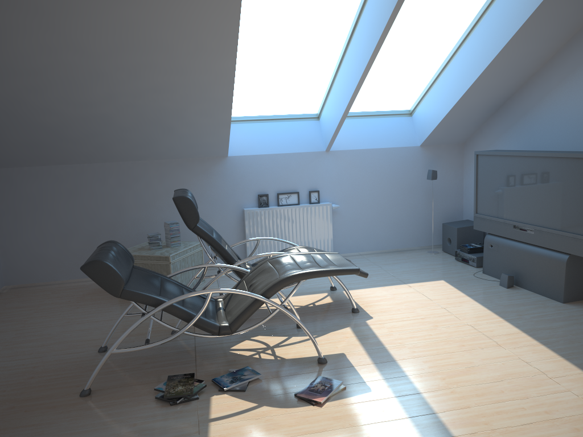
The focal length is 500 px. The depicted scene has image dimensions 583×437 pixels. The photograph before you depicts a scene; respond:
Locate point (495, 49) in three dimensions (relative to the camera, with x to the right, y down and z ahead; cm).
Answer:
(213, -177, 528)

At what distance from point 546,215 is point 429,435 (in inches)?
122

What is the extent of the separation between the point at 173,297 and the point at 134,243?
2884mm

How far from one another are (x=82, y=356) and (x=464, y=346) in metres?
3.13

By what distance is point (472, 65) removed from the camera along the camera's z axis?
5.72 metres

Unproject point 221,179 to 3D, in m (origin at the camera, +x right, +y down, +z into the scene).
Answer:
(-0.92, -0.52, 6.67)

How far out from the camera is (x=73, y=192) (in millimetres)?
6321

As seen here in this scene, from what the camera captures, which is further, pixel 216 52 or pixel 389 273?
pixel 389 273

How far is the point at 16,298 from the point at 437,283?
4877mm

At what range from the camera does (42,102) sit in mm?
4968

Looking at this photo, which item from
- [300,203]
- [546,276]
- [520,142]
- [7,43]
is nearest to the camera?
[7,43]

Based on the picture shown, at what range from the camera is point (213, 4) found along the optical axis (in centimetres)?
404

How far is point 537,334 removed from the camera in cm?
419

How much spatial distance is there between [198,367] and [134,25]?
280 centimetres

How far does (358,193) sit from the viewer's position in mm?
7085

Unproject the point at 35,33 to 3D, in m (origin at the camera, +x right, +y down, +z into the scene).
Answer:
(-2.07, -1.49, 4.07)

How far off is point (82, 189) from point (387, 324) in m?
4.13

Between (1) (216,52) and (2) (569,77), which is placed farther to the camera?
(2) (569,77)

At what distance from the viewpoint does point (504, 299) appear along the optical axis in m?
5.09

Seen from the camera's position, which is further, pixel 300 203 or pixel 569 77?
pixel 300 203

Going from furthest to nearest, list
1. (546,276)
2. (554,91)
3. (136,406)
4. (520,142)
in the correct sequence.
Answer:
1. (520,142)
2. (554,91)
3. (546,276)
4. (136,406)

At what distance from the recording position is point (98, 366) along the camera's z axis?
11.5 ft

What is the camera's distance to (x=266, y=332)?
4529mm
